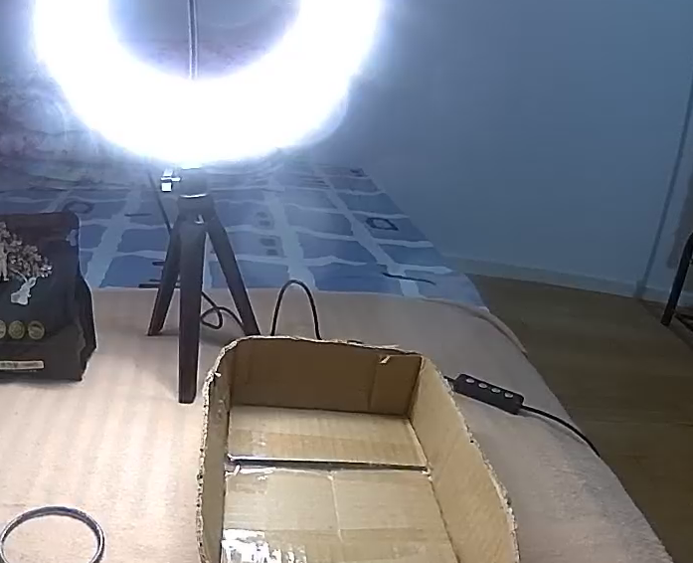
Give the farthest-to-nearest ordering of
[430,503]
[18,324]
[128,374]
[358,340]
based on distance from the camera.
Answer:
[358,340], [128,374], [18,324], [430,503]

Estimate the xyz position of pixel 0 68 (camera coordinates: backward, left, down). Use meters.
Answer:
(-1.097, 0.701, -0.491)

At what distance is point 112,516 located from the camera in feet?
1.17

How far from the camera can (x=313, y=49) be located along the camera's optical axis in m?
0.46

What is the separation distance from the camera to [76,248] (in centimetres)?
49.2

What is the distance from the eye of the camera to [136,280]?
0.77 m

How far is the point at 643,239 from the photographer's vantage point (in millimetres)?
2080

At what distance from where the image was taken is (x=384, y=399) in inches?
20.14

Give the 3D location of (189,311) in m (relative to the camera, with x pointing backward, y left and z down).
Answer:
(-0.522, 0.136, 0.025)

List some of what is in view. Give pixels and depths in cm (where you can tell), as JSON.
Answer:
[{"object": "empty cardboard box", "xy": [347, 494], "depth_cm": 41.0}, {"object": "dark bangle", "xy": [51, 546]}]

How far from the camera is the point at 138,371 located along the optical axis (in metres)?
0.54

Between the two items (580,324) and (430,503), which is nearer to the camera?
(430,503)

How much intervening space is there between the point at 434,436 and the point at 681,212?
203.8 centimetres

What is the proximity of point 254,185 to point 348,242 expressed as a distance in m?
0.39

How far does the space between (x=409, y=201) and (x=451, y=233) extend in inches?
7.21

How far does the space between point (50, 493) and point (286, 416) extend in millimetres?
201

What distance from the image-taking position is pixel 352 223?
118.1 centimetres

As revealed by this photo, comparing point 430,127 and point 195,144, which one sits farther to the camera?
point 430,127
